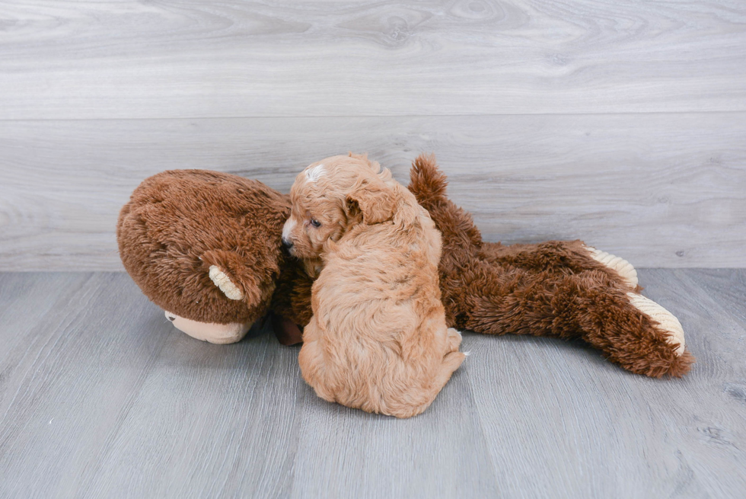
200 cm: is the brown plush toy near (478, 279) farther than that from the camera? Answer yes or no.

no

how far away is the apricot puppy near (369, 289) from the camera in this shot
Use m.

0.582 m, roughly.

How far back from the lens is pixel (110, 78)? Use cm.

Depth: 75.4 cm.

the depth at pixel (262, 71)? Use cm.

Depth: 74.4 cm.

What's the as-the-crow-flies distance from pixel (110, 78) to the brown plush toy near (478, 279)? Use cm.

Straight line: 46.5 cm.

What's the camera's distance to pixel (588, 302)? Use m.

0.670 m, roughly.

